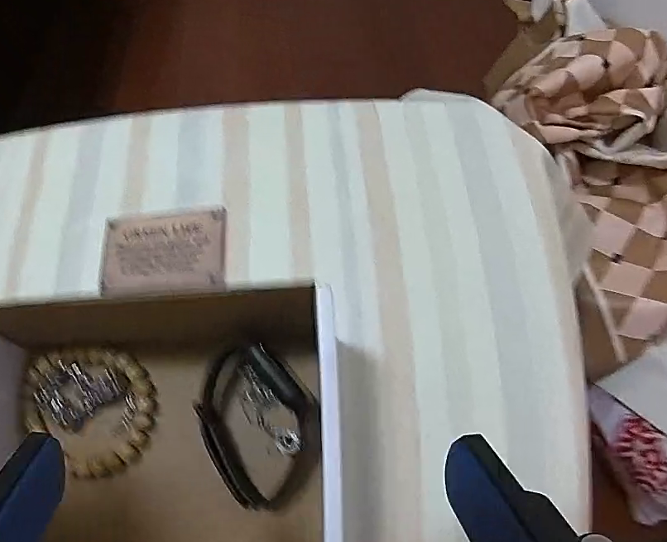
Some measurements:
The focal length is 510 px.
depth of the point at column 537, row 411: 24 cm
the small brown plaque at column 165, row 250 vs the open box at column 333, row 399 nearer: the open box
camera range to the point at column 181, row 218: 29 cm
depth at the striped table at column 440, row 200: 29 cm
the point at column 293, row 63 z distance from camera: 96 cm
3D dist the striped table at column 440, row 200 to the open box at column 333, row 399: 16 cm
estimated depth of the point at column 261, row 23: 102 cm
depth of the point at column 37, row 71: 100 cm
